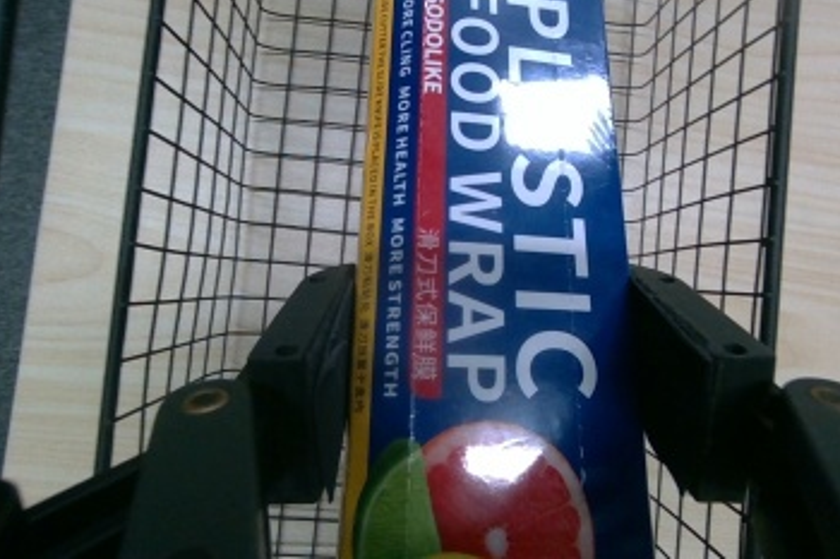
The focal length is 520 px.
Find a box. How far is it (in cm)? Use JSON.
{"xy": [466, 361], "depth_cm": 8.1}
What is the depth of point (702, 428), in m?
0.072
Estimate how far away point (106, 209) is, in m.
0.184
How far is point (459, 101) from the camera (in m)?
0.095
